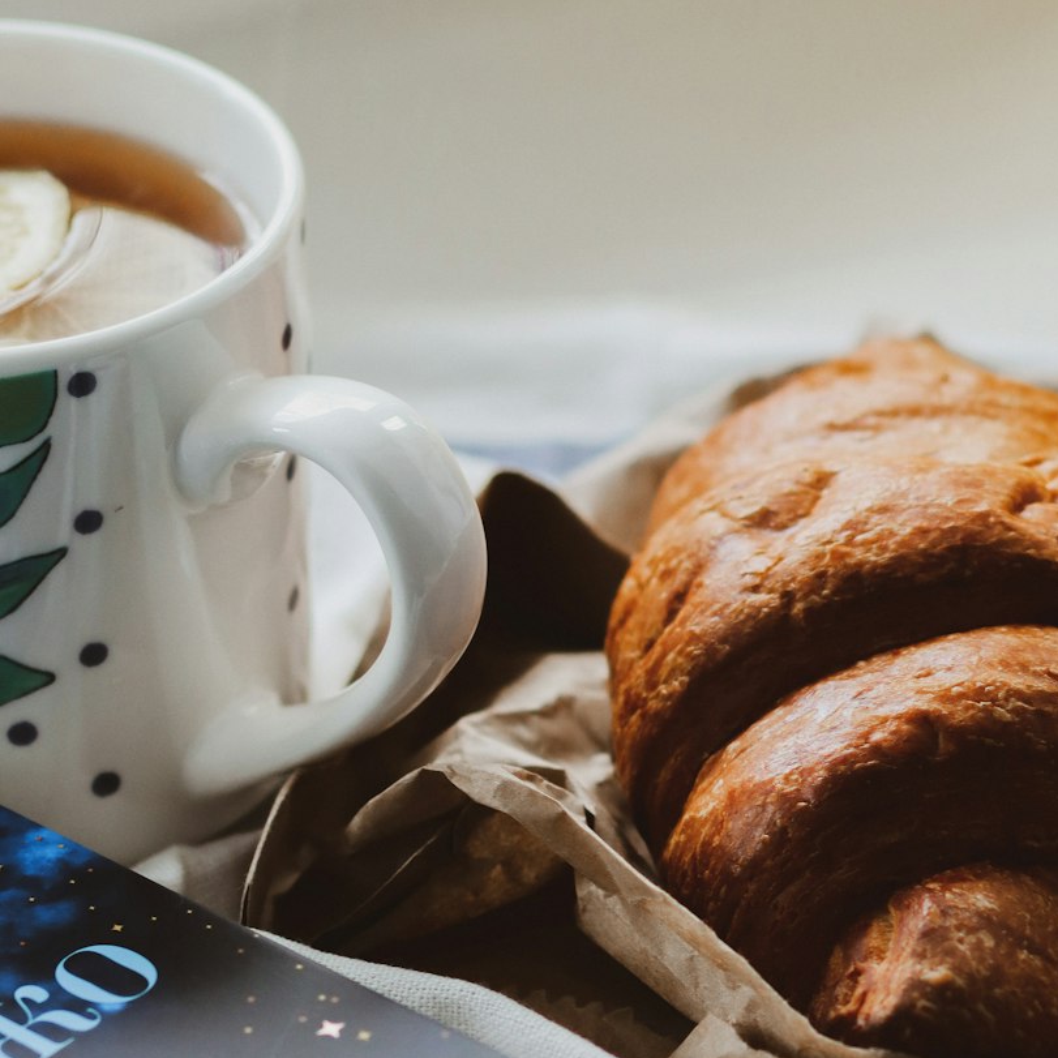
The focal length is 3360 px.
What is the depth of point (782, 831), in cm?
51.5
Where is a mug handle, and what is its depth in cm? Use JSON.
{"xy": [402, 530], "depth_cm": 50.7}
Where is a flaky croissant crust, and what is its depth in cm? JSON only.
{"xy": [946, 698], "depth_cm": 51.4}
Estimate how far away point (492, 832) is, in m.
0.55
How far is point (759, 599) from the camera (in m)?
0.54
